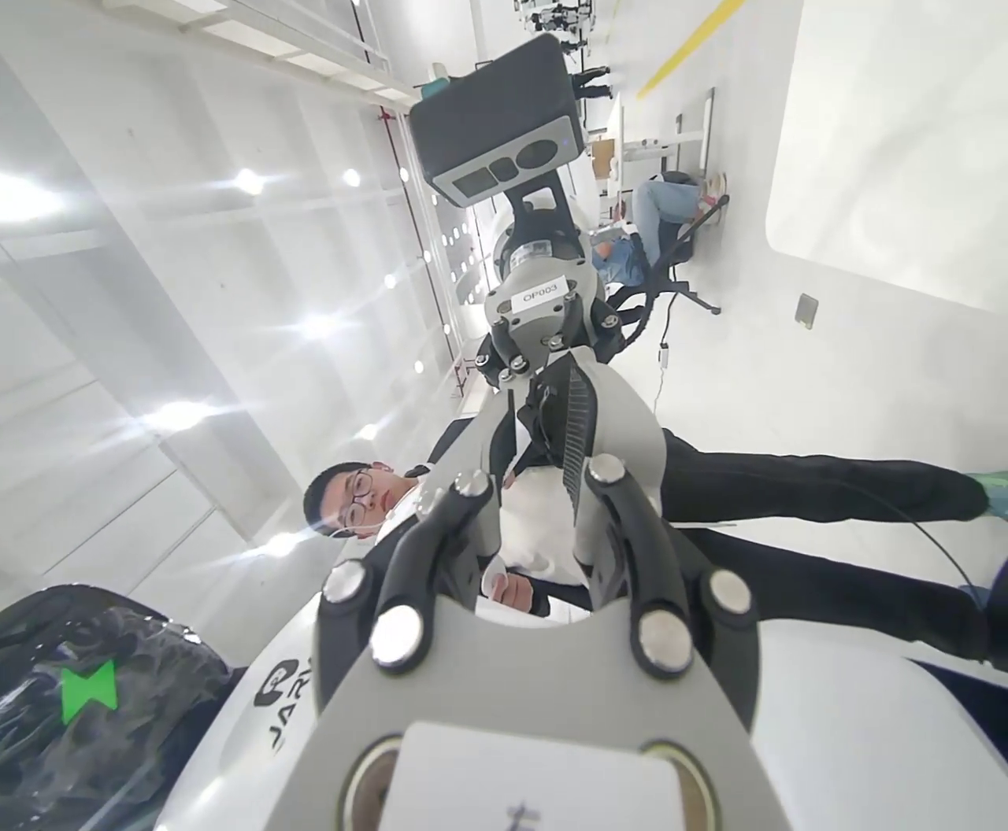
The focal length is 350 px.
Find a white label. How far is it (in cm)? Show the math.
Pixel: (554, 289)
Edges: (512, 307), (567, 285)
Size in the image = √((567 - 512)² + (307 - 285)²) = 59 px
Real size ≈ 3.4 cm
Distance from the camera = focal length · real size / size in the image = 350 · 3.4 / 59 = 20.2 cm
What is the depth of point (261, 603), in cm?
449.4
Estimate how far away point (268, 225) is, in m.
4.625
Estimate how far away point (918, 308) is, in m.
1.062
